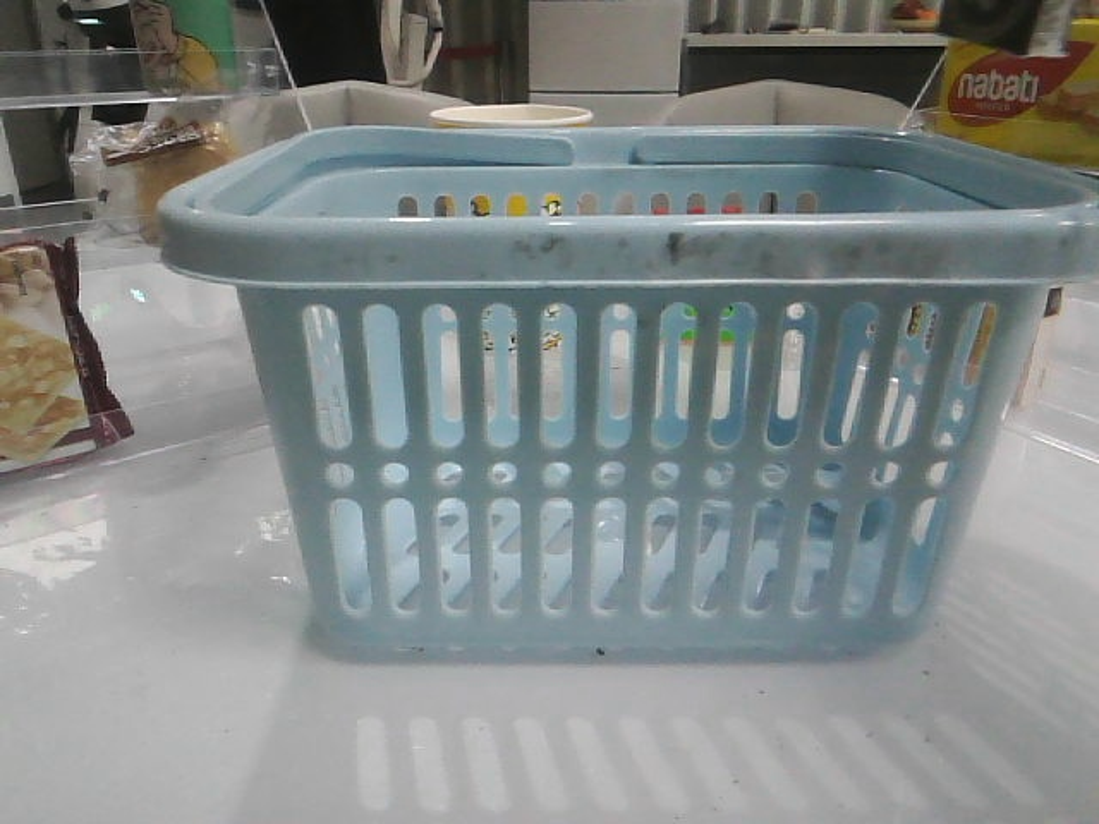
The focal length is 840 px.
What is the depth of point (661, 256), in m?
0.239
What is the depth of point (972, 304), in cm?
26.6
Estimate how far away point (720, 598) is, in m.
0.322
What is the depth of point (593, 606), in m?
0.324
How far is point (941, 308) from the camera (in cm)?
26.7
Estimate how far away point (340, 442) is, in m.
0.291
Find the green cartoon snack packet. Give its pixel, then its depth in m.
(184, 47), 0.587 m
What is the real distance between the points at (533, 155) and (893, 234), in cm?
24.4
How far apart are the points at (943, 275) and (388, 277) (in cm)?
15.9
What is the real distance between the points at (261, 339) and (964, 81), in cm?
56.9
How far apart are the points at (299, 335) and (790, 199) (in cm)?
28.3
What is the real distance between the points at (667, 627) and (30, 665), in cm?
25.7
